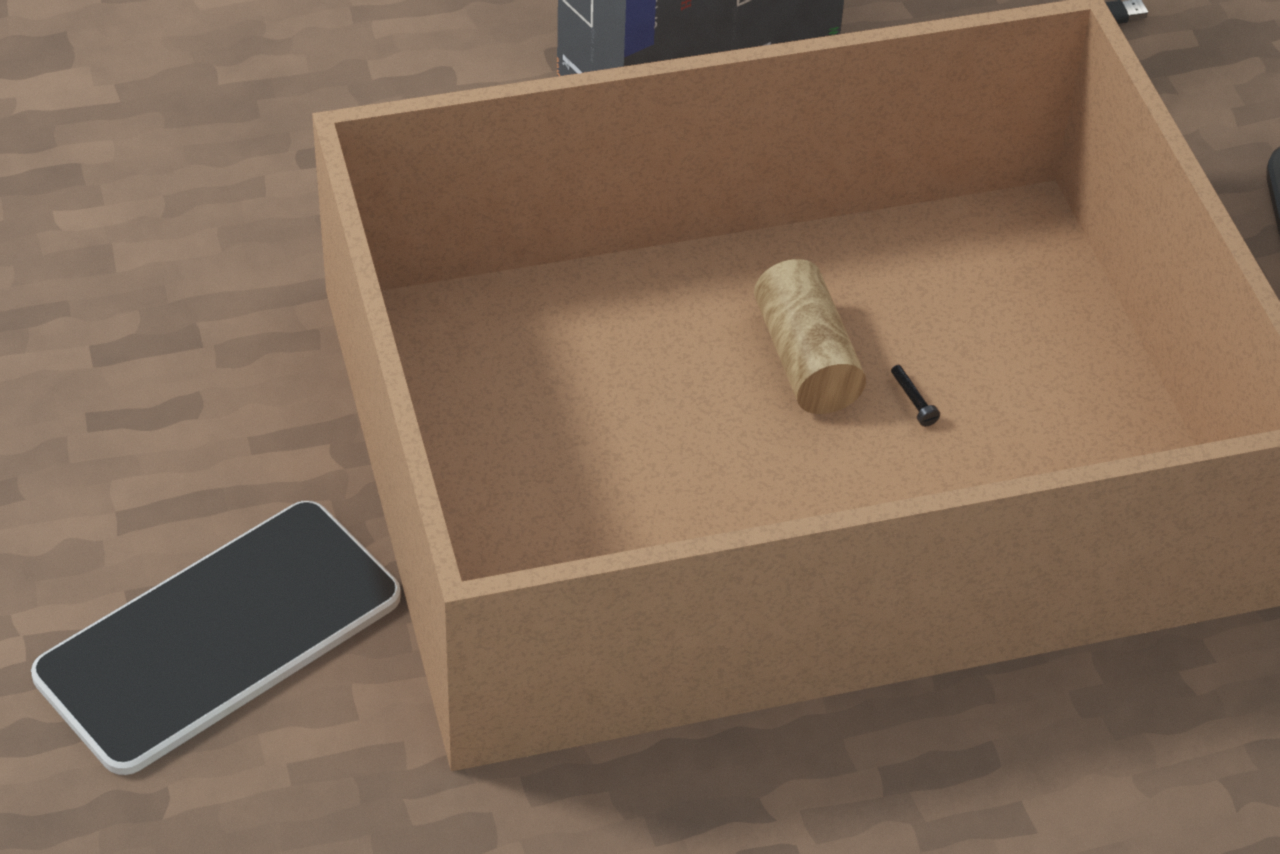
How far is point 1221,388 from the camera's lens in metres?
1.251

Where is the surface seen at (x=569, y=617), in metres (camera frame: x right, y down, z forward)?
(-0.029, 0.079, 1.095)

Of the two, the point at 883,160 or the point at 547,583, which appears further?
the point at 883,160

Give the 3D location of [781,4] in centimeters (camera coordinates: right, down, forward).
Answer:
(7.6, -22.6, 142.2)

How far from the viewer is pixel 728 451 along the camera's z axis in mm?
1279

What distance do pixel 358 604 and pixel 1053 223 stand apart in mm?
435

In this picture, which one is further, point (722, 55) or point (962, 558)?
point (722, 55)

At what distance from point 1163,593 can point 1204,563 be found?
0.078ft

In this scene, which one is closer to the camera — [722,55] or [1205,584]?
[1205,584]

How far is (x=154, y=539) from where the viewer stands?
4.054 ft

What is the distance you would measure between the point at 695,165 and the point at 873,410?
155 millimetres

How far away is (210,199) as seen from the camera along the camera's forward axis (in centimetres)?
138.7

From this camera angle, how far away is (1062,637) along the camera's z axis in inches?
47.37

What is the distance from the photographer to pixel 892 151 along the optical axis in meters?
1.365

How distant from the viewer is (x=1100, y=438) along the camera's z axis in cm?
129.3

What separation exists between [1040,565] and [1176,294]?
0.647ft

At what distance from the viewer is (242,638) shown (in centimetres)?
118.9
